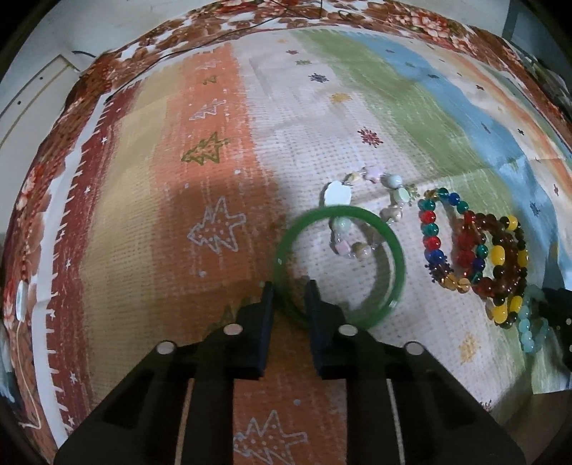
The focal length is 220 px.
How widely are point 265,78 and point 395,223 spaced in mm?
218

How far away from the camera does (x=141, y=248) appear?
0.133 meters

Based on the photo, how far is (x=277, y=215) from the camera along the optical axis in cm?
13.6

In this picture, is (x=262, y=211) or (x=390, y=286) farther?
(x=262, y=211)

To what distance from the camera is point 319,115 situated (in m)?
0.174

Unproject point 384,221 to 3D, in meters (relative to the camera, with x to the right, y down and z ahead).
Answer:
(0.060, -0.010, 0.131)

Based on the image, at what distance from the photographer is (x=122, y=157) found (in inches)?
7.04

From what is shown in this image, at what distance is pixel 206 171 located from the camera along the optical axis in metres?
0.154

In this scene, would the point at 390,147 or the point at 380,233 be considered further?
the point at 390,147

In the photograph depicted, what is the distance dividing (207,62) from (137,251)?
31.7 cm

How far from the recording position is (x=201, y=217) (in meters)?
0.139

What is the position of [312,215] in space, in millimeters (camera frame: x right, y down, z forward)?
(14, -12, 131)

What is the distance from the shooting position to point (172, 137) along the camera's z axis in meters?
0.177

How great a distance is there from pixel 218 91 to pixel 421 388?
293mm

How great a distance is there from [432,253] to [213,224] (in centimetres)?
14.3

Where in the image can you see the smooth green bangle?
(393,247)

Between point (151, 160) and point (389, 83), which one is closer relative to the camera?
point (151, 160)

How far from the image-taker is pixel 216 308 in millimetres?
115
